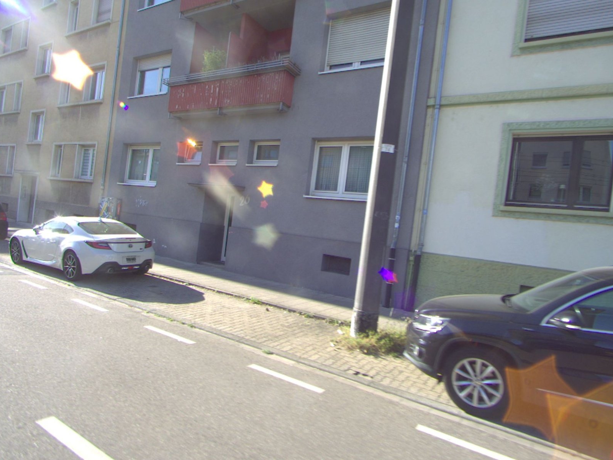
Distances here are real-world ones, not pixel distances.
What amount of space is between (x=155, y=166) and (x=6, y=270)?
20.7 ft

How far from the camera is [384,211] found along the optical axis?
5811 mm

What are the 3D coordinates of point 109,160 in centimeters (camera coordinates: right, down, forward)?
(-772, -261, 1498)

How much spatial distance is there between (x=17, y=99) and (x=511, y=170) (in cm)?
2344

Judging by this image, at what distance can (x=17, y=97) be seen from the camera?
20.0m

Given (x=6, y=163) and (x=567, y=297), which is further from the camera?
(x=6, y=163)

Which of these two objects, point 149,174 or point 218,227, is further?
point 149,174

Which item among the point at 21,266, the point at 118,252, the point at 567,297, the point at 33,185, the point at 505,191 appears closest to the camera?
the point at 567,297

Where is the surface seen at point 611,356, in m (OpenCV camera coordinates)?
(2.62, 1.04, 3.20)

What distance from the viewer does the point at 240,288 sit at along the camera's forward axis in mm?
8997

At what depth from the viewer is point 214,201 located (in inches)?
483

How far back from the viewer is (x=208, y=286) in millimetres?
8797

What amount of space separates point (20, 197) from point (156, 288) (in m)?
15.2

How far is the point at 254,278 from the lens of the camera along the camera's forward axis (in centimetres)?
1049

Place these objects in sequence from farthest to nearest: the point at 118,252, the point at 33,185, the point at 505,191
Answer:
1. the point at 33,185
2. the point at 118,252
3. the point at 505,191

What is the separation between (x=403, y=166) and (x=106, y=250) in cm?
671

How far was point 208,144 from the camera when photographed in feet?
39.2

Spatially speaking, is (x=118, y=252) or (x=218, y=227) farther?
(x=218, y=227)

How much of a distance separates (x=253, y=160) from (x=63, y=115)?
1144 cm

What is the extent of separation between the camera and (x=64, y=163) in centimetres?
1685

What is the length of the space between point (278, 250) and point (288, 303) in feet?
8.40

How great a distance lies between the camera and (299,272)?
9.76 meters

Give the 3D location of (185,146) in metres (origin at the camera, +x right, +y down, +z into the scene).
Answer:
(-4.09, -2.69, 12.86)
